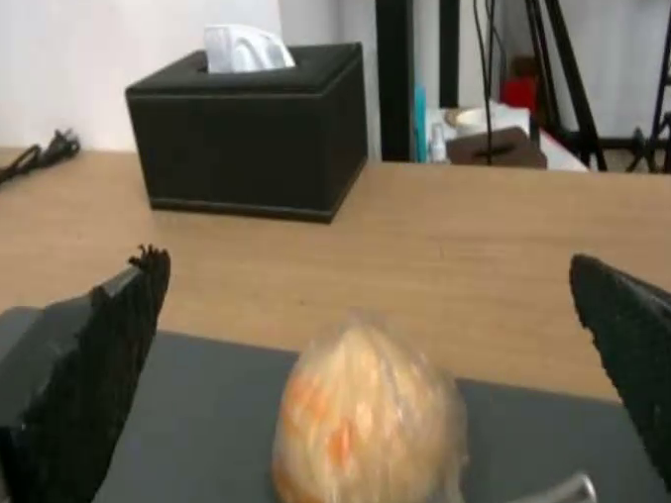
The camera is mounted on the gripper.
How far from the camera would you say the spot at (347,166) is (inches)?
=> approx. 17.8 in
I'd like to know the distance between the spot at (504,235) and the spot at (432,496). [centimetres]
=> approx. 22.7 cm
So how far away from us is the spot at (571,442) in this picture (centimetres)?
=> approx. 23.2 cm
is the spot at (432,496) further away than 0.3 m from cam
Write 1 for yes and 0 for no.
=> 0
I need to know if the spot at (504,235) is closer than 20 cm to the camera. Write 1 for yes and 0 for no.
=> 0
